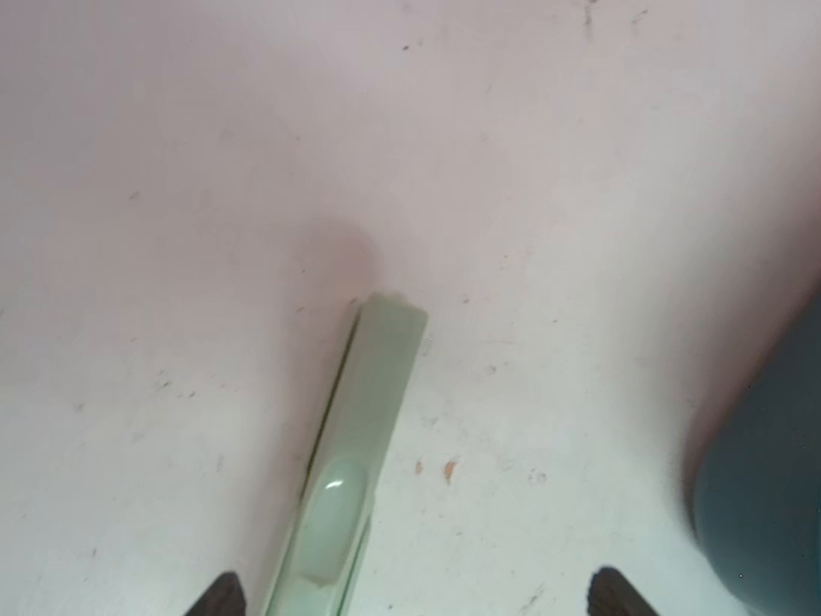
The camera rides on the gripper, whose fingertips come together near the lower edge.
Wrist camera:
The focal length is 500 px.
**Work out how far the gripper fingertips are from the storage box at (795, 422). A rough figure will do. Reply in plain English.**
About 0.16 m straight-line.

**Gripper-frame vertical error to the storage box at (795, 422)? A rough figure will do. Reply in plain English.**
It's 0.02 m down in the gripper's frame.

